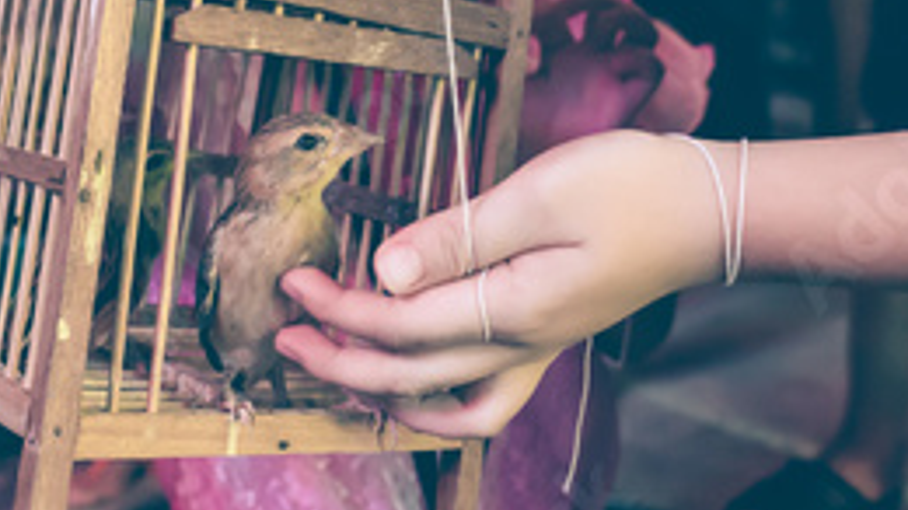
1. Along the viewing direction, how far away is the sandal at 808,508? No need to be exact. Don't use digits.
Ninety-six centimetres.
2. depth from camera for the birdcage bar at 137,193
No need to be exact. Don't use digits.
Forty-four centimetres.
